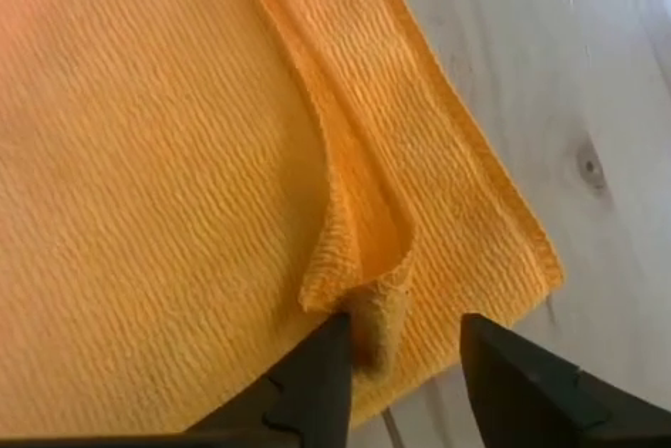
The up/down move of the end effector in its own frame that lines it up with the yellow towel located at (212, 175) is 3.3 centimetres up.
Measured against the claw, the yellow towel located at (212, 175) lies left.
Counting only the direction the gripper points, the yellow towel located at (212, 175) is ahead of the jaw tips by 2.4 centimetres.
